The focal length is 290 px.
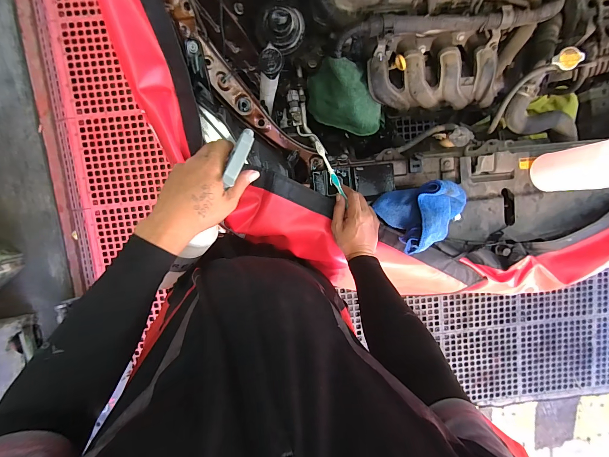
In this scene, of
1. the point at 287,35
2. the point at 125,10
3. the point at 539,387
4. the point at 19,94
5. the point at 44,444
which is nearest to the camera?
the point at 44,444

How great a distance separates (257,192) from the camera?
569 mm

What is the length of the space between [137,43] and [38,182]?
1.205 meters

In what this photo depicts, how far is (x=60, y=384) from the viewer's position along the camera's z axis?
0.309m

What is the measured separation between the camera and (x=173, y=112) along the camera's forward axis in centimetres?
51.7

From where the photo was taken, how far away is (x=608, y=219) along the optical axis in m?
0.634

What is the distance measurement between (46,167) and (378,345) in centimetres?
155.1

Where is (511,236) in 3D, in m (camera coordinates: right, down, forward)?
(0.455, 0.017, 0.644)

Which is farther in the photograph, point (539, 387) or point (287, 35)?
point (539, 387)

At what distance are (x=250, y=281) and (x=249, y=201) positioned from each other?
23.5 centimetres

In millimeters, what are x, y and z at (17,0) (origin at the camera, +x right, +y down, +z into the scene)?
(-1114, -883, 1137)

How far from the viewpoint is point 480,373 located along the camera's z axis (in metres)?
1.467

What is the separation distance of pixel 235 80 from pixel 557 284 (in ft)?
2.555

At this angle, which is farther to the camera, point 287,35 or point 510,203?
point 510,203

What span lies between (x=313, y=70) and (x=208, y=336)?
0.671 m

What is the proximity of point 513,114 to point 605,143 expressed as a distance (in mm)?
200

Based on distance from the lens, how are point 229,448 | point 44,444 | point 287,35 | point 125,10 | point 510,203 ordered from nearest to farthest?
point 229,448
point 44,444
point 125,10
point 287,35
point 510,203

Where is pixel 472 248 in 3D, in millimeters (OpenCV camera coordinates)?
(355, 43, 620)

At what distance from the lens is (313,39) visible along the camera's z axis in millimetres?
699

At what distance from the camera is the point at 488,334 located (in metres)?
1.428

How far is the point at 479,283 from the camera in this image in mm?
637

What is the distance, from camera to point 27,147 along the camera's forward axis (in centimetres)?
124.1

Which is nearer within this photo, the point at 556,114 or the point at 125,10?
the point at 125,10
